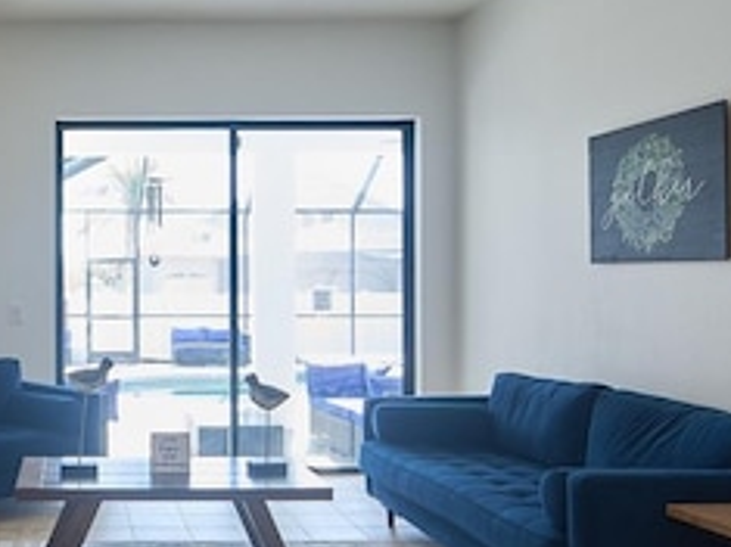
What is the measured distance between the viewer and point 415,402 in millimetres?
5480

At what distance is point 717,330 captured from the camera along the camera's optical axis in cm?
422

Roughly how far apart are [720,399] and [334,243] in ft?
10.6

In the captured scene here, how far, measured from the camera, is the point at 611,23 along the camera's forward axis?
5055 mm

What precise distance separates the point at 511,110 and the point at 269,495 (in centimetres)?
308

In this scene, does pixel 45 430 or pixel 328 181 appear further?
pixel 328 181

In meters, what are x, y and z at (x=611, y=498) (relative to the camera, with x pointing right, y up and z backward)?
(0.72, -0.69, -3.25)

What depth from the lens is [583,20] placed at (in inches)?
209

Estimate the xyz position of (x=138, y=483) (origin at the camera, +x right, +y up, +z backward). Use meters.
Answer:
(-0.88, -0.82, -3.87)

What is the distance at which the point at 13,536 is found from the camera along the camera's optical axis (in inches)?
190

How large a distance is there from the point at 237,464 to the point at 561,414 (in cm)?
145

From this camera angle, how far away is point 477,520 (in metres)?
3.94

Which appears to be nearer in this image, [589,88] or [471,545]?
[471,545]

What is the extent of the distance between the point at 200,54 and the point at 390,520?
3.12 meters

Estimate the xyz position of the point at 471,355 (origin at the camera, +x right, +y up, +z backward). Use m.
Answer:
(0.62, -0.53, -6.66)

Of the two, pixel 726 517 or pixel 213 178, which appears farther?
pixel 213 178

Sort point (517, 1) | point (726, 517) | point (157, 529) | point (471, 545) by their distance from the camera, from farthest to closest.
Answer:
point (517, 1) > point (157, 529) > point (471, 545) > point (726, 517)

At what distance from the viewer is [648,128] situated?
184 inches

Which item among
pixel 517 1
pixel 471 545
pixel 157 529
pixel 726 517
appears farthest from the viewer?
pixel 517 1

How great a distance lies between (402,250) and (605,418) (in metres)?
2.79

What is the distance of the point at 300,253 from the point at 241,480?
10.0 feet

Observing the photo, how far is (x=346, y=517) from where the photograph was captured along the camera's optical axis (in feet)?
18.7

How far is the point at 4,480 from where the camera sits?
509cm
